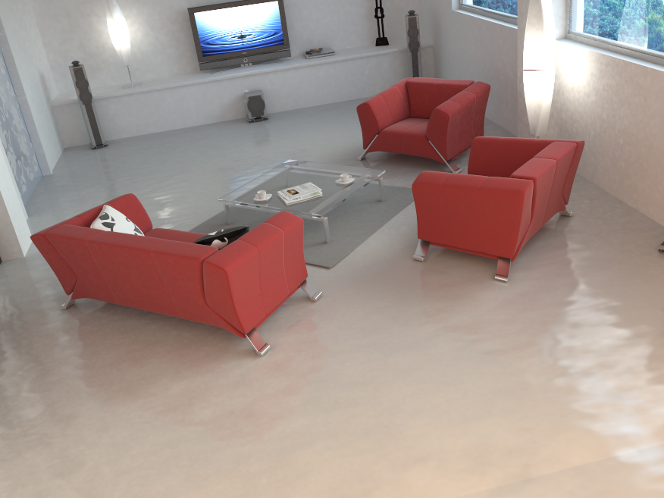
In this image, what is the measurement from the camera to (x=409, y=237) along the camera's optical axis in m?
5.70

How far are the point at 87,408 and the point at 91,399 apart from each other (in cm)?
9

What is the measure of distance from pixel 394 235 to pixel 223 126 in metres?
4.66

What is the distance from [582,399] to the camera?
3.67m

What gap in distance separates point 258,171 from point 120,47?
10.8ft

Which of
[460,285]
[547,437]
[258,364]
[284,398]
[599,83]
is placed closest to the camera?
[547,437]

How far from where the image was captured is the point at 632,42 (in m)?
5.47

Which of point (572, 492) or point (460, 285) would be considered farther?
point (460, 285)

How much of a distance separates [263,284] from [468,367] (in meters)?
1.44

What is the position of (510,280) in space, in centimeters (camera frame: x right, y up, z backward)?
(130, -23, -488)

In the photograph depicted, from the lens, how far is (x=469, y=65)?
8698 mm

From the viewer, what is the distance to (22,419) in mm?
4126

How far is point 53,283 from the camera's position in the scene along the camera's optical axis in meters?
5.74

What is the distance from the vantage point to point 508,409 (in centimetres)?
367

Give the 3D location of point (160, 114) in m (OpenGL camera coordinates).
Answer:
(-2.45, 1.92, -9.63)

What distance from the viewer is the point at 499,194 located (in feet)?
15.3

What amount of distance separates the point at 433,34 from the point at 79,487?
8184 mm

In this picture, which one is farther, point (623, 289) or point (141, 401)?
point (623, 289)

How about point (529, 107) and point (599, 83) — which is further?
point (529, 107)

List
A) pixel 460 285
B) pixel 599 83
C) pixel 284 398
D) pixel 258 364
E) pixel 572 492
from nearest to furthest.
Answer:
pixel 572 492
pixel 284 398
pixel 258 364
pixel 460 285
pixel 599 83

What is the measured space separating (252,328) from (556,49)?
415cm

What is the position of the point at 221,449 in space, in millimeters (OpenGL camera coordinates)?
(-599, -1092, -3672)

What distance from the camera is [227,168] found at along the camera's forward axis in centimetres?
790
